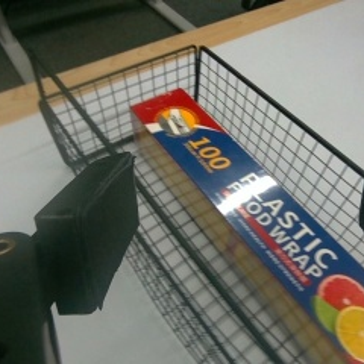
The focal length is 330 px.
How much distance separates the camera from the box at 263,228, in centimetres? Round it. 21 cm
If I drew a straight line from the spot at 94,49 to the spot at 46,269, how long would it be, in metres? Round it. 1.68 m
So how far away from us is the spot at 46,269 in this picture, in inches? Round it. 3 in
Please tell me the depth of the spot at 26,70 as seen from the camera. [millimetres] 1446 mm
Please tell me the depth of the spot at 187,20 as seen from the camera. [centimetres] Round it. 170 cm
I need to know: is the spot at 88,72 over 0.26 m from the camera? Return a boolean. true
